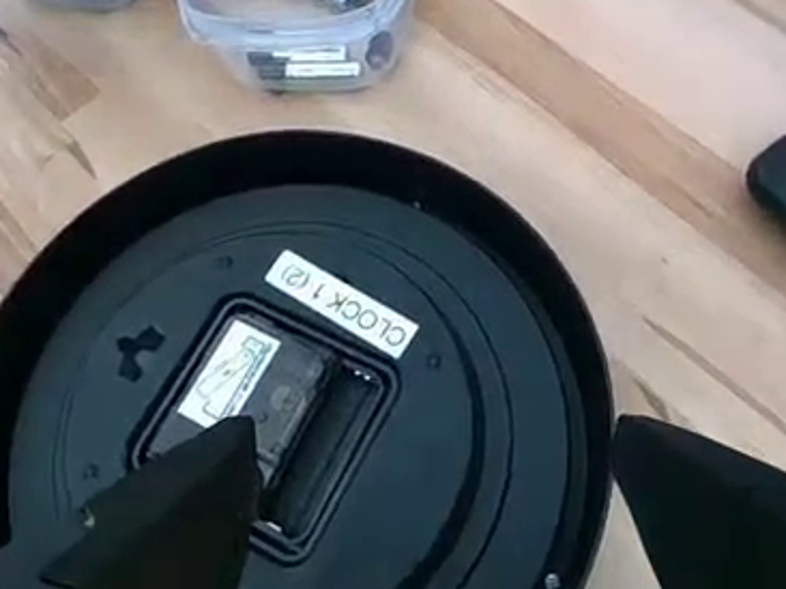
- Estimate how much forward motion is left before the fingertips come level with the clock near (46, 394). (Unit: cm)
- About 10.1 centimeters.
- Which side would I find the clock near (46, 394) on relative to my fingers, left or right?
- Left.
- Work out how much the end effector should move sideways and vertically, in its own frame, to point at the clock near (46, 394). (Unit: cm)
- 11.5 centimeters to the left / 4.1 centimeters down.
